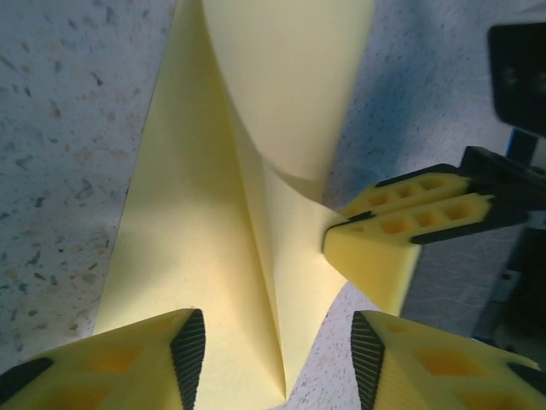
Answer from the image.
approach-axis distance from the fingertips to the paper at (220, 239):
3.5 centimetres
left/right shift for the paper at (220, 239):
left by 2.1 centimetres
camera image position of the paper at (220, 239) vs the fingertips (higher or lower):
higher
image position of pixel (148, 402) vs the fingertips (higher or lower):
lower
